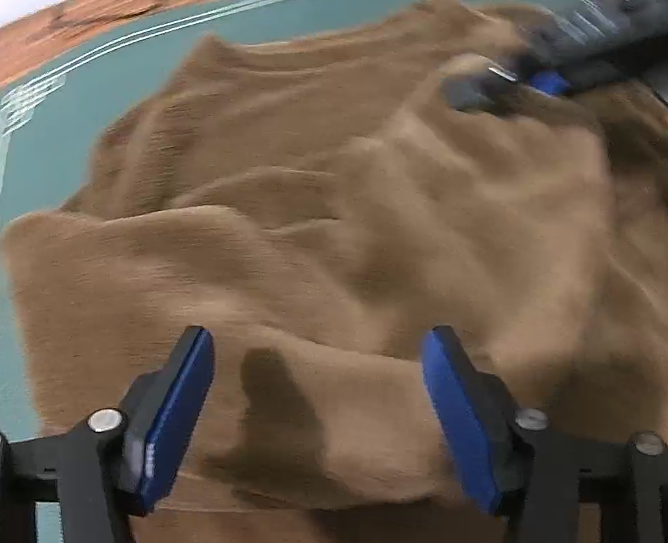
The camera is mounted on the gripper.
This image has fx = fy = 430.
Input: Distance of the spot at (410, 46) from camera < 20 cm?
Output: No
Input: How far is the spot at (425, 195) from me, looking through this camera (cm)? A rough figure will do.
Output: 21 cm
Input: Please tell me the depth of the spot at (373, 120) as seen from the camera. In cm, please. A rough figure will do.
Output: 27 cm
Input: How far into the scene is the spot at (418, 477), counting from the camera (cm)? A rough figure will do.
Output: 14 cm
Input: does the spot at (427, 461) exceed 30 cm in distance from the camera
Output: No
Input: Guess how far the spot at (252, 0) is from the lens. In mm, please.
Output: 406 mm
